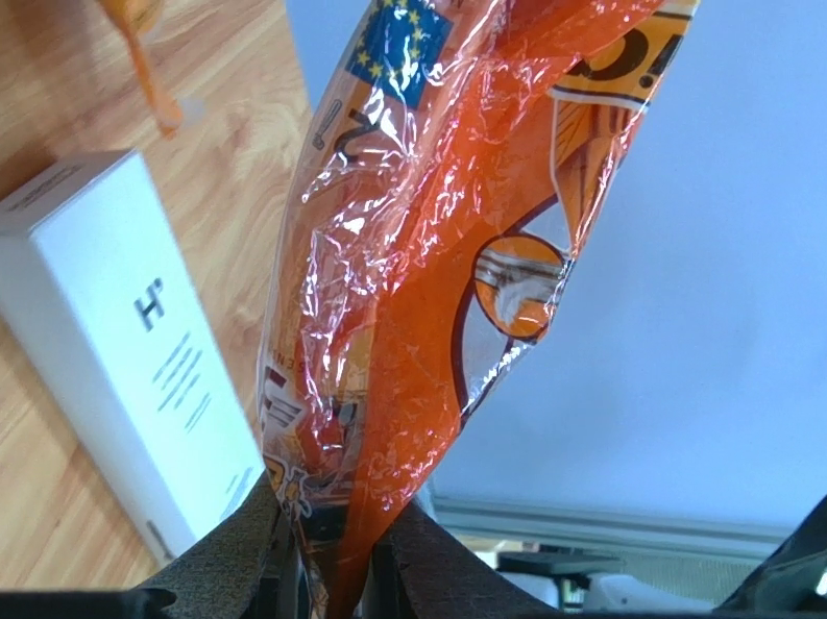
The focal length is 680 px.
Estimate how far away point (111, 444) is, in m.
0.240
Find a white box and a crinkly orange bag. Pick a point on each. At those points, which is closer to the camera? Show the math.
White box: at (70, 251), depth ≈ 19.6 cm
Crinkly orange bag: at (482, 110), depth ≈ 9.6 cm
Comparison: 9.6 < 19.6
Closer to the camera: crinkly orange bag
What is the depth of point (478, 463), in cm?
71.8
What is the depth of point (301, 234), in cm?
9.4
